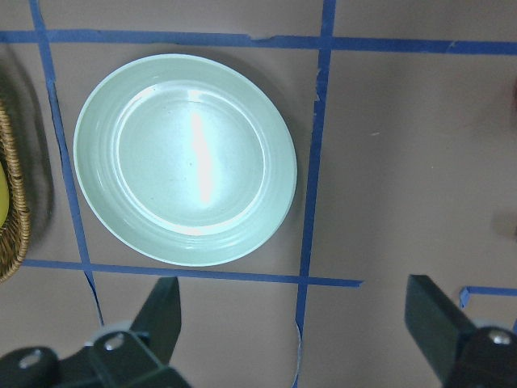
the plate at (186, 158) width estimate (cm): 19.4
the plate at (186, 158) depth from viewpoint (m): 0.347
